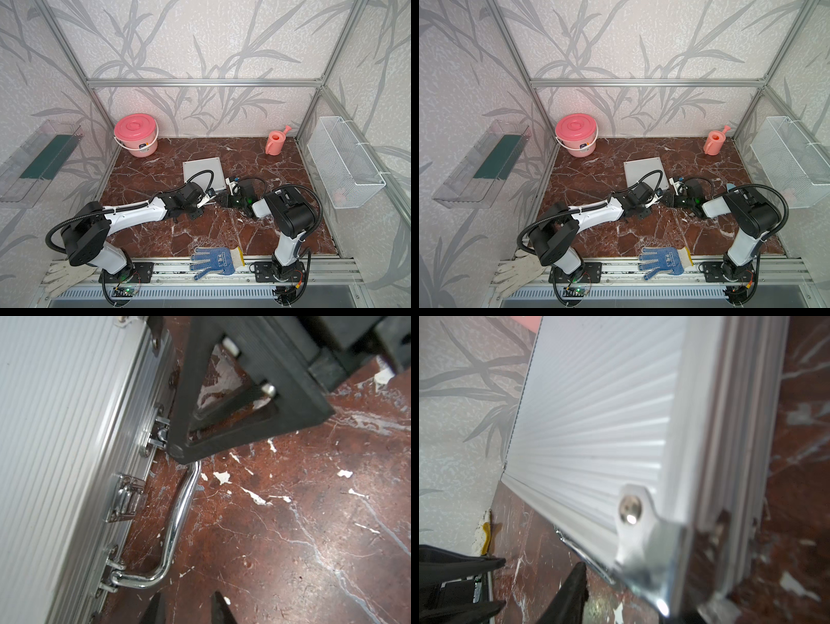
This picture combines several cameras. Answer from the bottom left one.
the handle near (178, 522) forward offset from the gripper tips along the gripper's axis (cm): 5.9
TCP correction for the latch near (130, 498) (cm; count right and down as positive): -3.7, -2.5
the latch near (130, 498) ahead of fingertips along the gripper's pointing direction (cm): 5.2
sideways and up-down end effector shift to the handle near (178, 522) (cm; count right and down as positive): -0.7, -0.1
